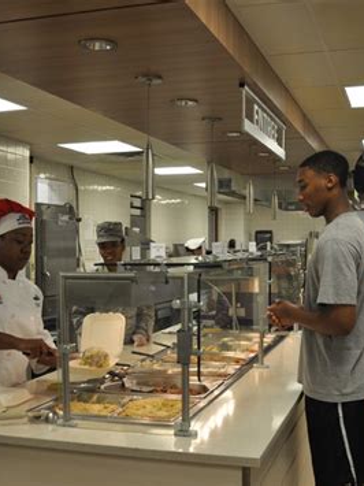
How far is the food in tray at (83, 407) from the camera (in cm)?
219.1
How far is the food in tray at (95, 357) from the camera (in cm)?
233.2
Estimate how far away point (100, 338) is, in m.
2.46
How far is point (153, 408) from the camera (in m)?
2.19
